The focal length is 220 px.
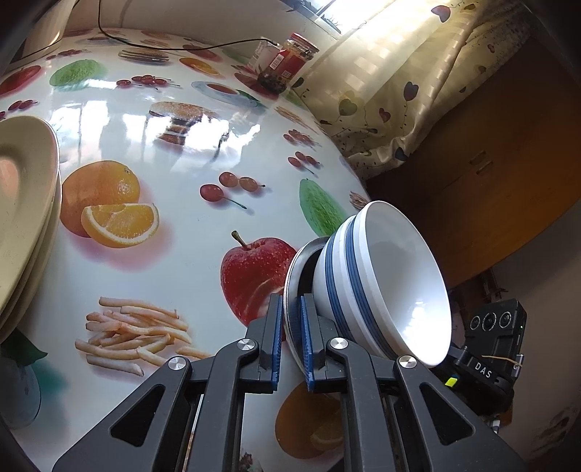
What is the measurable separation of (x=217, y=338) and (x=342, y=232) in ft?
0.312

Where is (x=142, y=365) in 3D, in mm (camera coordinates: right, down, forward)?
(-76, 64, 86)

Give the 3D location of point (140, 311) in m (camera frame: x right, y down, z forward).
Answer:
(-0.082, 0.037, 0.099)

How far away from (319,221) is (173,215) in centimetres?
15.4

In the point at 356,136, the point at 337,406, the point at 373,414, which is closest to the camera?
the point at 373,414

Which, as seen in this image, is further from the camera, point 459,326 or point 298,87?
point 459,326

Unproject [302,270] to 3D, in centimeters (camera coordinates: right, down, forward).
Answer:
(0.8, 1.7, 13.6)

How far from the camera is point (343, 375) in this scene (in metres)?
0.066

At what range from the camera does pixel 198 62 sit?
278 millimetres

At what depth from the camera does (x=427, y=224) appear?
0.852 metres

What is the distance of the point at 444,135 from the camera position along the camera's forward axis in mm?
739

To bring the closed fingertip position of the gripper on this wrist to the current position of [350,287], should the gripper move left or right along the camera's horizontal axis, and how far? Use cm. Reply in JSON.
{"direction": "right", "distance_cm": 2.8}

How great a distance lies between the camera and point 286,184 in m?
0.239

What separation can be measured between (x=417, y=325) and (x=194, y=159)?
22.6 cm

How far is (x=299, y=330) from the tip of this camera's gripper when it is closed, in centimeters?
2.1

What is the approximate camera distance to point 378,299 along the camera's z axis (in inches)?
3.36

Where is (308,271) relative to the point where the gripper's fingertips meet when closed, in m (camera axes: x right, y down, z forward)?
(0.012, -0.018, 0.006)

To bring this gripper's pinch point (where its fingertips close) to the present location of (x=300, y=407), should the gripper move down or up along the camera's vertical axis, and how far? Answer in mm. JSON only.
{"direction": "down", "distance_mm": 80}

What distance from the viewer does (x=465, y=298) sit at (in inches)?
39.00

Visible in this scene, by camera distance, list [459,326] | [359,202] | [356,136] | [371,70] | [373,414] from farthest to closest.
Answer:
[459,326] > [356,136] > [371,70] > [359,202] > [373,414]

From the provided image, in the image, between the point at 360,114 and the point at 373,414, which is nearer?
the point at 373,414

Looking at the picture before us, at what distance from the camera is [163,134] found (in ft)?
0.536

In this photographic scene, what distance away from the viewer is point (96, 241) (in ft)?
0.316

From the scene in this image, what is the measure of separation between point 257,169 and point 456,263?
3.113 feet

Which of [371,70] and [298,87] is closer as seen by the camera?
[371,70]

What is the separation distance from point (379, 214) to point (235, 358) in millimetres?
126

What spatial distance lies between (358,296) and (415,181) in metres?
1.004
